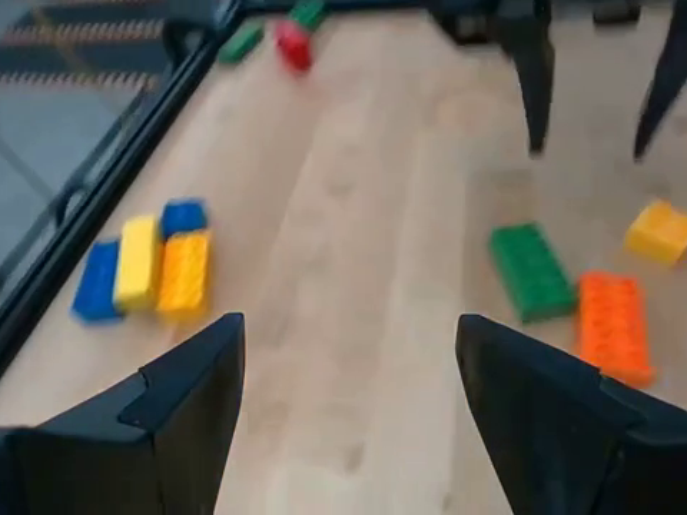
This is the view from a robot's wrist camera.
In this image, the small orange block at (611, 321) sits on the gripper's right.
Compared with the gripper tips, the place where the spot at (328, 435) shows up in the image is lower.
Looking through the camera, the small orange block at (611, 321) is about 0.257 m away.
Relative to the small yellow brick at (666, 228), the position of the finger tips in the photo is lower.
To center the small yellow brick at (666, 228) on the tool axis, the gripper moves 0.215 m to the right and 0.023 m down.
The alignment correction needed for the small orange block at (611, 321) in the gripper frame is 0.159 m to the right and 0.063 m down.
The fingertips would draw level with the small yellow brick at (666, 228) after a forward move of 0.184 m.
